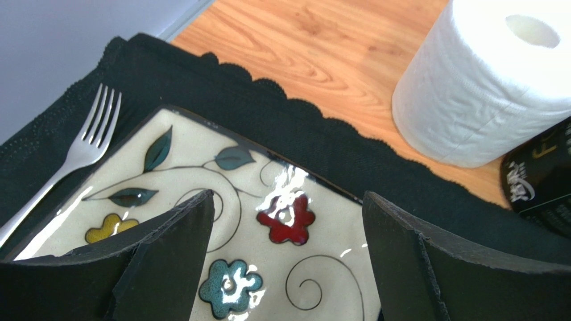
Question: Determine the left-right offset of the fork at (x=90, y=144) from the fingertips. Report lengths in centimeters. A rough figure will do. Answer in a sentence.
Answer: The left-right offset of the fork at (x=90, y=144) with respect to the end effector is 15 cm left.

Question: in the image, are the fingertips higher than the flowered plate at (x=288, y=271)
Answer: Yes.

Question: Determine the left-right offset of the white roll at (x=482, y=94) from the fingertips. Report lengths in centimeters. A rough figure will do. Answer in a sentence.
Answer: The left-right offset of the white roll at (x=482, y=94) with respect to the end effector is 12 cm right.

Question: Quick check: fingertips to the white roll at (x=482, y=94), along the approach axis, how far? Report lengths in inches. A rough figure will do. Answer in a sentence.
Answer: The forward distance from the fingertips along the tool axis to the white roll at (x=482, y=94) is 3 in.

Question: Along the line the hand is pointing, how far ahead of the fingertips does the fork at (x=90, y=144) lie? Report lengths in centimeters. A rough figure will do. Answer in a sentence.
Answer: The approach depth from the fingertips to the fork at (x=90, y=144) is about 7 cm.

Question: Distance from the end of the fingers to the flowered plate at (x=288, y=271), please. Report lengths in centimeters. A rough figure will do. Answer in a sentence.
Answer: The gap between the jaw tips and the flowered plate at (x=288, y=271) is about 7 cm.

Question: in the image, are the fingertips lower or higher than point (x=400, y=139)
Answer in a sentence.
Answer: The fingertips are lower in the image.

